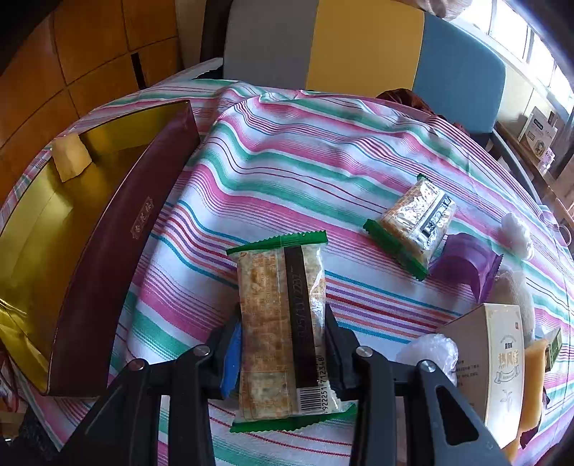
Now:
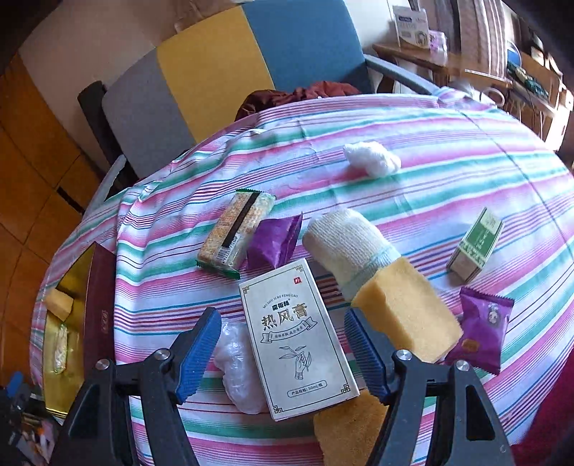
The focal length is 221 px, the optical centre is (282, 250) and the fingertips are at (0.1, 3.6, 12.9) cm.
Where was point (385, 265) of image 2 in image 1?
[534, 338]
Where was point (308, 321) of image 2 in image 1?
[517, 368]
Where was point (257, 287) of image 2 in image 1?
[498, 317]
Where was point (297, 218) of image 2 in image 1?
[498, 257]
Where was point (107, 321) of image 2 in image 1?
[146, 217]
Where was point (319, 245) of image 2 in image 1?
[512, 296]
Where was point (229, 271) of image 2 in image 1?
[419, 266]
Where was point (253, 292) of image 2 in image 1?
[494, 320]
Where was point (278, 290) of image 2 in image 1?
[508, 329]
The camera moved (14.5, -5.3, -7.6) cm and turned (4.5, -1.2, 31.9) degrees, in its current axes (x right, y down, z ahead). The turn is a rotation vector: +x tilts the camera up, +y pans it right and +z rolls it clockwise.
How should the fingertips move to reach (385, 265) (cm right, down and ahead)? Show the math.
In image 1: (534, 338)
Lens distortion: too large to triangulate
Depth by eye ≈ 14.6 cm
Right of the camera ≈ 7.4 cm
Down from the camera ≈ 1.1 cm
Offset = (right, down, depth) - fingertips = (7.4, 1.1, 14.6) - (0.1, 3.6, 12.9) = (7.3, -2.5, 1.7) cm
Between the fingers? no
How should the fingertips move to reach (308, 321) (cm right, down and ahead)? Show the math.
In image 1: (517, 368)
Lens distortion: too large to triangulate
Depth by eye ≈ 12.6 cm
Right of the camera ≈ 1.6 cm
Down from the camera ≈ 4.2 cm
Offset = (right, down, depth) - fingertips = (1.6, 4.2, 12.6) - (0.1, 3.6, 12.9) = (1.5, 0.6, -0.3) cm
Between the fingers? yes
